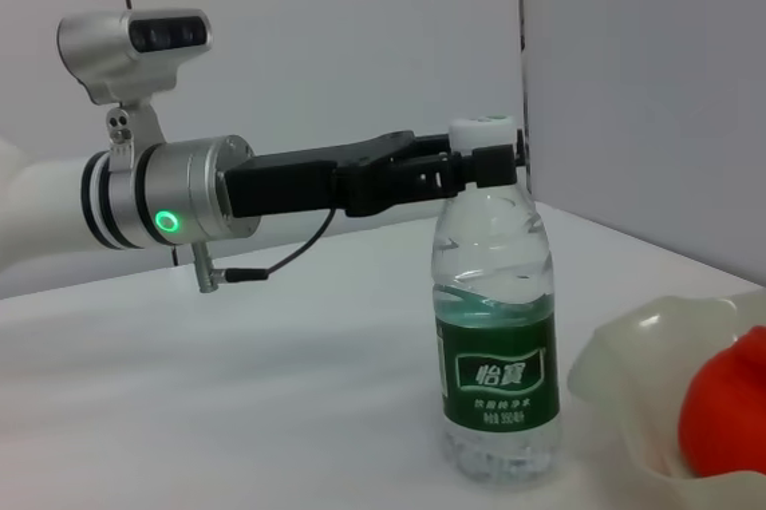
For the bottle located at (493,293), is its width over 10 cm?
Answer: nope
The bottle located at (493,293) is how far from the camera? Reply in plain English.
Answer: Looking through the camera, the bottle located at (493,293) is about 38 cm away.
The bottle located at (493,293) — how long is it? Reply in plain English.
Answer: Along its longest axis, the bottle located at (493,293) measures 15 cm.
